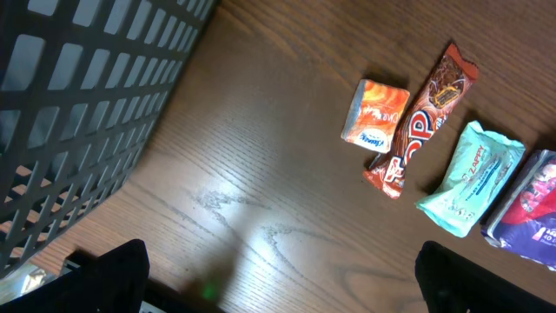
Please state the horizontal and vertical adjustment that aligns the gripper's axis with the dark basket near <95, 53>.
A. 0.11 metres right and 0.05 metres down
B. 0.11 metres left and 0.05 metres down
C. 0.11 metres left and 0.05 metres up
D. 0.11 metres right and 0.05 metres up
Answer: C. 0.11 metres left and 0.05 metres up
Compute the distance from the fingertips to the orange packet near <379, 101>.
A. 0.26 metres
B. 1.22 metres
C. 0.56 metres
D. 2.65 metres
Answer: A. 0.26 metres
What forward advance puts the fingertips level with the dark basket?
A. 0.10 metres
B. 0.15 metres
Answer: A. 0.10 metres
L/R offset to the pale green packet near <487, 155> from the tips?
A. 0.23 metres left
B. 0.23 metres right
Answer: B. 0.23 metres right
How far forward must the end effector still travel before its fingertips draw even with the pale green packet near <487, 155>?
A. 0.45 metres
B. 0.21 metres
Answer: B. 0.21 metres
